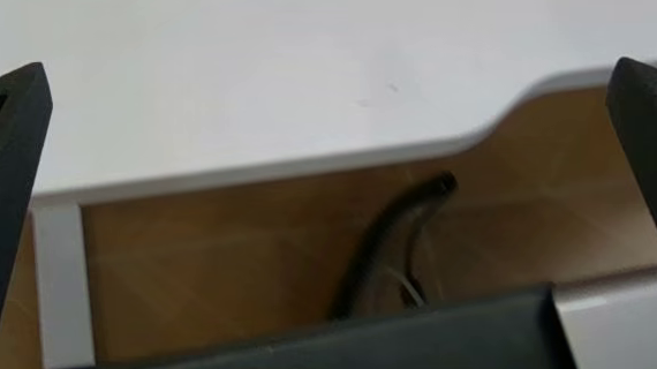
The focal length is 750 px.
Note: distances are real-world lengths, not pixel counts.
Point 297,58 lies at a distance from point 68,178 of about 11.3 cm.
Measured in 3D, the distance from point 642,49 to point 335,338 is 21.0 cm.
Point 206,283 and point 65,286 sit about 16.3 cm from each other.
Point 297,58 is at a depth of 33.4 cm.
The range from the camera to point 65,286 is 85.0 cm.
